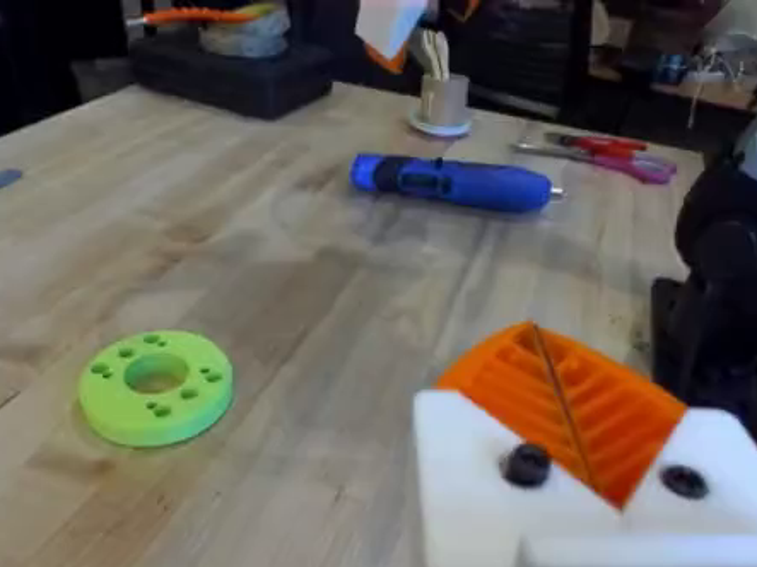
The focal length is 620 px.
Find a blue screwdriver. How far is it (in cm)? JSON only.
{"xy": [486, 187], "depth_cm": 63.0}
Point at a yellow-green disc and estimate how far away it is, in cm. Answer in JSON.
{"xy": [156, 383], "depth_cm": 39.6}
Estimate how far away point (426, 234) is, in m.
0.60
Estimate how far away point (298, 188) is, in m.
0.66
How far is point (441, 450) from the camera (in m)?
0.12
